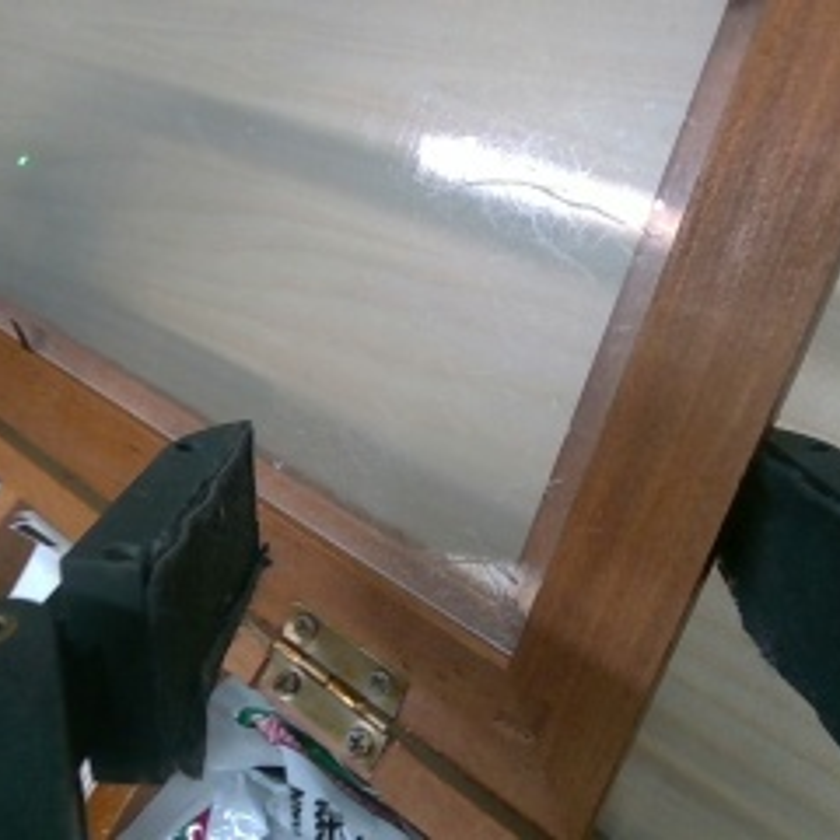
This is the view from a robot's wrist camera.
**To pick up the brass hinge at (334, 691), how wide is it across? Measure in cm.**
1.4 cm

